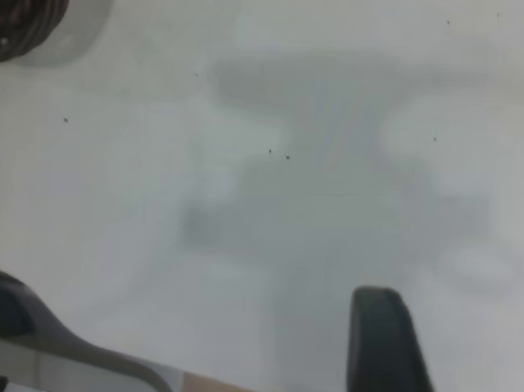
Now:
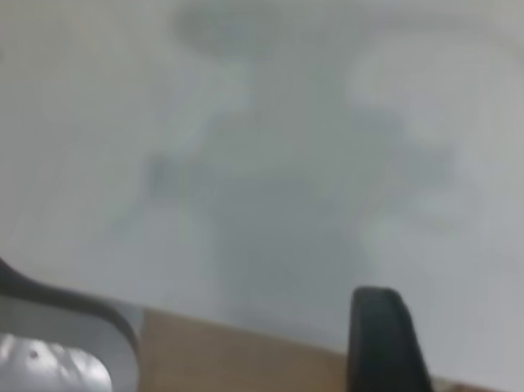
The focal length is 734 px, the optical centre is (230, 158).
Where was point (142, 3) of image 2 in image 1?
[200, 76]
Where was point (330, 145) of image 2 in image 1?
[379, 221]
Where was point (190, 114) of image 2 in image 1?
[241, 184]
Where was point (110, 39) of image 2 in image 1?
[169, 109]
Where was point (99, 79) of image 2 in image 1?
[156, 146]
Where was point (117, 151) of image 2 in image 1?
[169, 217]
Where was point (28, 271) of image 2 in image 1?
[75, 330]
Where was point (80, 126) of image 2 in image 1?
[135, 191]
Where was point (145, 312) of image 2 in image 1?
[185, 377]
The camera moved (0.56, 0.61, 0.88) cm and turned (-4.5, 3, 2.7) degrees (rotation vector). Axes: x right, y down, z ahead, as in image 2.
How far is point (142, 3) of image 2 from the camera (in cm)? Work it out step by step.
Same point in image 1: (200, 76)
Lens distortion: small
Without the rotation = (200, 76) rotated by (4.5, -3, -2.7) degrees = (156, 19)
Disparity in y = 19 - 3 = 16 px
Pixels from centre = 19 - 158 = -139 px
Depth = (focal length · move down - pixels from centre · move ahead) / disparity = (734 · 0.61 - (-139) · 0.88) / 16 = (447.74 - (-122.32)) / 16 = 570.06 / 16 = 35.6 cm
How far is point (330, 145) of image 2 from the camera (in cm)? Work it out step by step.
Same point in image 1: (379, 221)
Lens distortion: small
Without the rotation = (379, 221) rotated by (4.5, -3, -2.7) degrees = (340, 157)
Disparity in y = 157 - 145 = 12 px
Pixels from centre = 157 - 158 = -1 px
Depth = (focal length · move down - pixels from centre · move ahead) / disparity = (734 · 0.61 - (-1) · 0.88) / 12 = (447.74 - (-0.88)) / 12 = 448.62 / 12 = 37.4 cm
